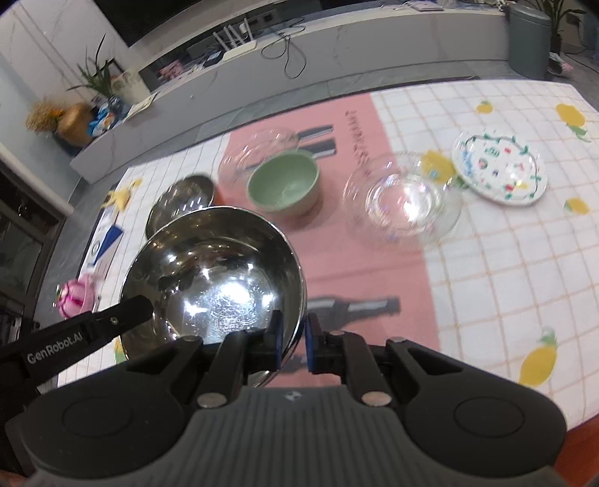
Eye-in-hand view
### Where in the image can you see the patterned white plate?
(498,169)

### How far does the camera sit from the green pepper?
I can't see the green pepper here.

